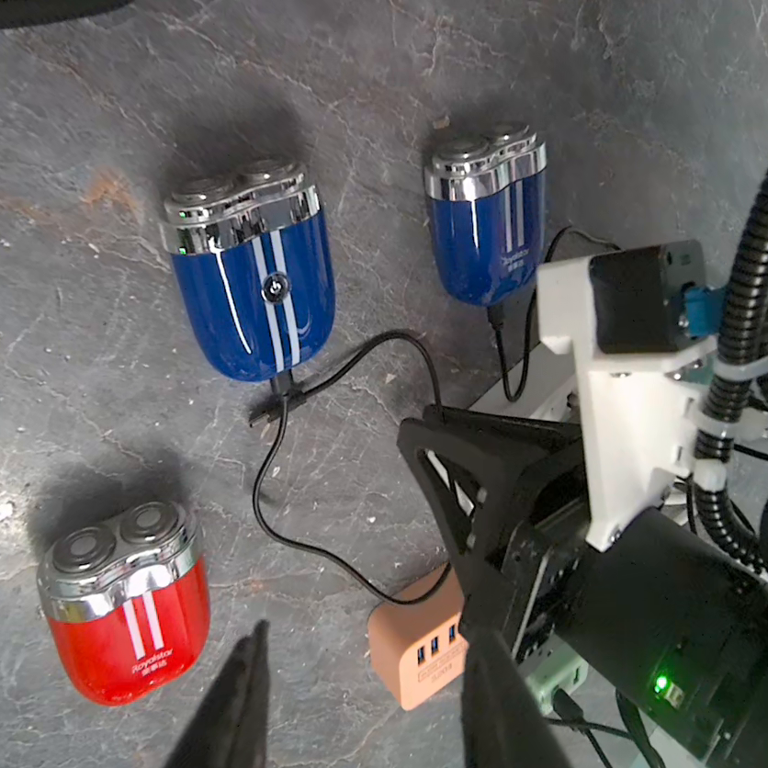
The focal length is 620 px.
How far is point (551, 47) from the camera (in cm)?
28.5
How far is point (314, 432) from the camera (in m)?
0.280
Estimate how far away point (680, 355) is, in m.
0.184
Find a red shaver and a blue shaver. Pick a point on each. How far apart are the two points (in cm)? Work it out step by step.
Red shaver: at (127, 607), depth: about 21.6 cm
Blue shaver: at (253, 284), depth: about 20.4 cm
Difference in the image plane: about 11.5 cm
Depth difference = 21.6 - 20.4 = 1.2 cm
Straight-line distance = sqrt(difference in the image plane^2 + depth difference^2) = sqrt(11.5^2 + 1.2^2) = 11.6 cm
